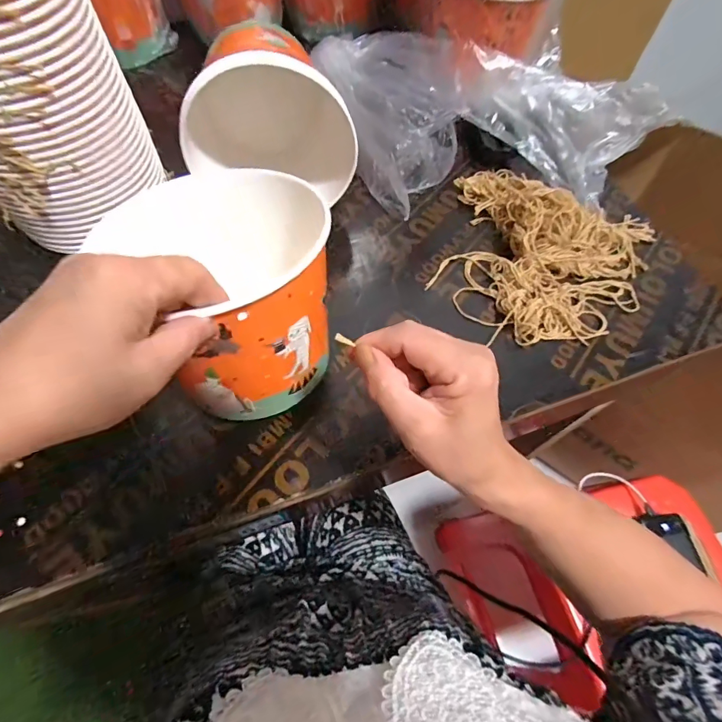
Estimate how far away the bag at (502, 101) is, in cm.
54.4
